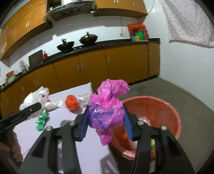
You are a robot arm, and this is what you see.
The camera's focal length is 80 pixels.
Question: Looking at this photo, what's the depth of the red tub near (172, 109) (centimeters)? Just the number.
Answer: 23.6

Question: Does the surface at (41, 69) sit beyond the 160 centimetres mark from the camera?
Answer: no

Question: Give the depth of the pink bag near (107, 107) relative to the camera. Measure in centimeters. Just the number.
Answer: 11.5

Question: How far into the scene is the surface at (64, 107), counting from the camera (centimeters)? Just the number.
Answer: 36.9

Question: Say which is nearer to the lens: the surface at (53, 84) or the surface at (158, 86).
Answer: surface at (53, 84)

Question: Which is farther from the spot the photo was taken from, the surface at (163, 27) or the surface at (148, 30)?
Answer: surface at (148, 30)

Question: Checking: how far is the surface at (84, 70) from my camera right now (centimeters)? Just the number.
Answer: 110.2

